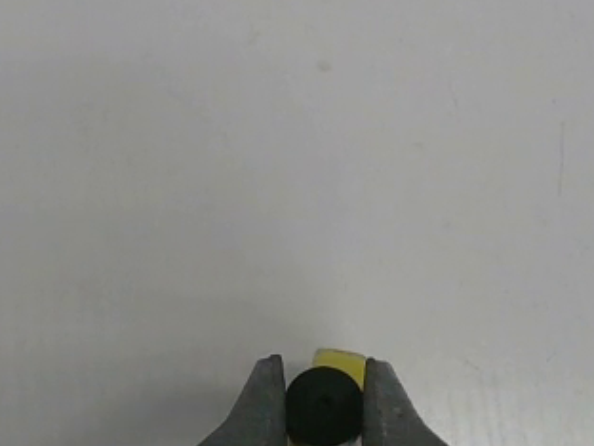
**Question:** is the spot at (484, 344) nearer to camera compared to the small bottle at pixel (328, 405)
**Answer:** No.

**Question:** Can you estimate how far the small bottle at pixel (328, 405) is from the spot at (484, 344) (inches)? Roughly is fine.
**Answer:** 3

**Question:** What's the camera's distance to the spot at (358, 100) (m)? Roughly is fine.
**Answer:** 0.22

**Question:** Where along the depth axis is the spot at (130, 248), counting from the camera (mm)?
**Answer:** 204

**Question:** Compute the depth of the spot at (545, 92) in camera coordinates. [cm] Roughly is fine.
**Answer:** 23

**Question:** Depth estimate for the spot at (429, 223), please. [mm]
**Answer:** 214

